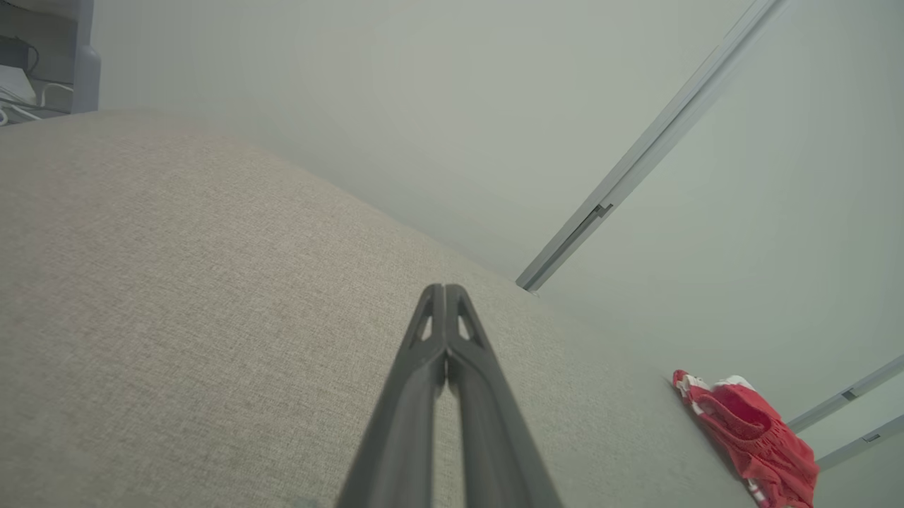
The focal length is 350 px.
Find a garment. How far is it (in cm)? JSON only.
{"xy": [756, 441], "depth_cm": 38.0}
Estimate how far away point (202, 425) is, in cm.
15.9
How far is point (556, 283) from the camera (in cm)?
82.4
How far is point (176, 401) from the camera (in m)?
0.160
